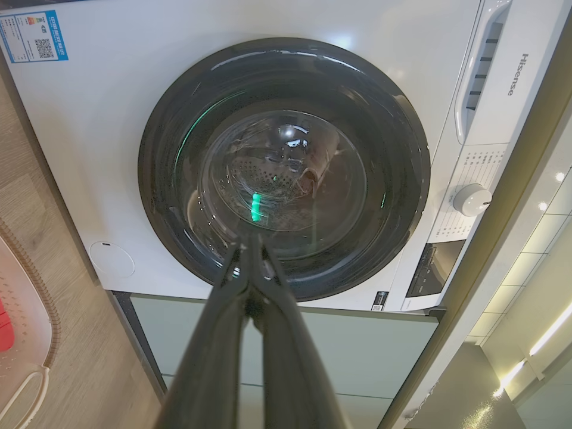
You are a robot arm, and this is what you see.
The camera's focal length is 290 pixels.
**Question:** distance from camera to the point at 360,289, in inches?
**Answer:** Estimated at 26.0 inches.

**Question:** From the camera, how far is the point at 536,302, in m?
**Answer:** Roughly 1.340 meters from the viewpoint.

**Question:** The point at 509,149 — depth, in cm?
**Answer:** 48.3 centimeters.

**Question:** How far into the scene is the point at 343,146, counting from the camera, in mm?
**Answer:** Close to 483 millimeters.

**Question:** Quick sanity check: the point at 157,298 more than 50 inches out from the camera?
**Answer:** no

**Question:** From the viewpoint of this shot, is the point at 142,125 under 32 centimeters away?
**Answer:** no

